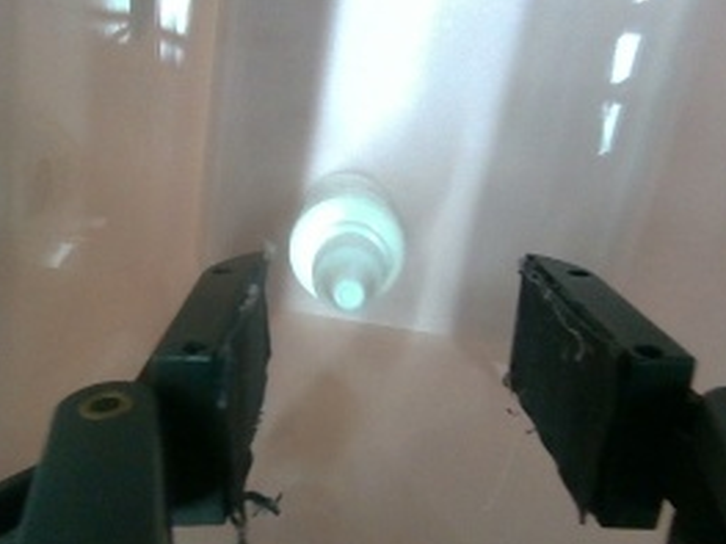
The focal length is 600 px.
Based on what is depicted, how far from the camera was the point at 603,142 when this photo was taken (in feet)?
0.65

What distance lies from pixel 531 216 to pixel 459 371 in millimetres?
61

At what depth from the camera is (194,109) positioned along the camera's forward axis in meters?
0.18

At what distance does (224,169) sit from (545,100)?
10.6 cm

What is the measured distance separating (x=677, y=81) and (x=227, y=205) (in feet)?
0.49

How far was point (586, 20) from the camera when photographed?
7.35 inches

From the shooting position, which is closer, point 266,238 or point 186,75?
point 186,75

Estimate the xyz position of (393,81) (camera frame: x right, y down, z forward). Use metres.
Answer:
(0.009, -0.060, 0.191)

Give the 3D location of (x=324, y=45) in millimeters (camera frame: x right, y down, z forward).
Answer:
(-12, -71, 187)

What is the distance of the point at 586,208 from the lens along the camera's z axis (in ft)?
0.67

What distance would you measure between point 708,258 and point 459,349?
3.55 inches

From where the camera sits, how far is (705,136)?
198 mm

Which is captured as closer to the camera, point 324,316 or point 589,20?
point 589,20

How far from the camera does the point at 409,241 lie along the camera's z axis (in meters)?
0.21

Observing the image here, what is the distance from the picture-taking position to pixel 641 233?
208 mm

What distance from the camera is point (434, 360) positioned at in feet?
0.72

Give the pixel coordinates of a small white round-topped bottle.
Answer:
[346,241]
